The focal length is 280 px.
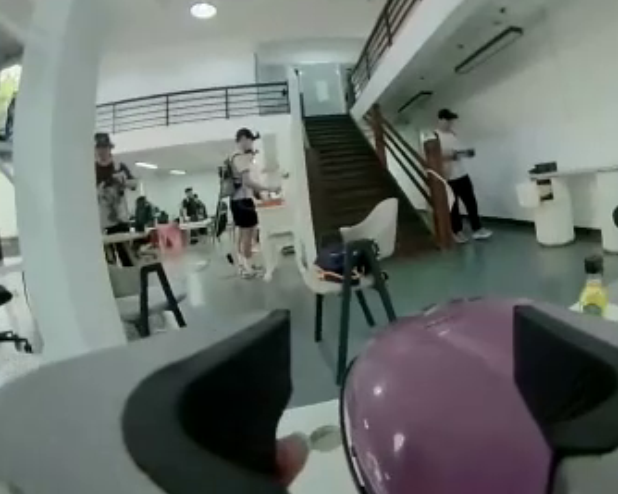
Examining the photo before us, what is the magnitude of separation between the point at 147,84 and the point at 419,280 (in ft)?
21.656

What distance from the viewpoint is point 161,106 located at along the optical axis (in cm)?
548.9

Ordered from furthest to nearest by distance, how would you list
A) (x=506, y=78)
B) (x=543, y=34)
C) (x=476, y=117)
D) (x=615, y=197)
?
(x=476, y=117)
(x=506, y=78)
(x=543, y=34)
(x=615, y=197)

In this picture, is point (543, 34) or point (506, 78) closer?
point (543, 34)

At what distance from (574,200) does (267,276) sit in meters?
3.388

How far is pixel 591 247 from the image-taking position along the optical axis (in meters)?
1.686

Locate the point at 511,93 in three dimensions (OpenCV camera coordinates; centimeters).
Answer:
(240.9, -182.0, 241.8)

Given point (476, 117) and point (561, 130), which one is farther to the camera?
point (476, 117)

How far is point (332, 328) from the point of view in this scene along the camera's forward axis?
1.864 metres

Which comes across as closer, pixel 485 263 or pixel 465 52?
pixel 485 263

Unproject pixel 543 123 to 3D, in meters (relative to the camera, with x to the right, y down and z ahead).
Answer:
(2.513, -1.272, 2.106)

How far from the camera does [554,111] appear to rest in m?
1.911

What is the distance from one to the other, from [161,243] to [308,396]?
6091mm

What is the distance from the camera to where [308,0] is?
16.418 ft

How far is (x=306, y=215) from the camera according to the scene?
2.738 meters

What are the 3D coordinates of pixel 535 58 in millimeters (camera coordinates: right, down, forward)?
(2387, -2000, 1874)

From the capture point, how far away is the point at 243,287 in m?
3.097

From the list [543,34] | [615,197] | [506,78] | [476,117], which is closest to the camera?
[615,197]

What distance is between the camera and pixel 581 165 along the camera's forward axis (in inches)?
70.39

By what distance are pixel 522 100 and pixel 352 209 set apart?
2673 millimetres

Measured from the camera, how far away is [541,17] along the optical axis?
1.571 meters

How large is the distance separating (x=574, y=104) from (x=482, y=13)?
139.1 cm

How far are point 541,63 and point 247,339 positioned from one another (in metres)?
3.556
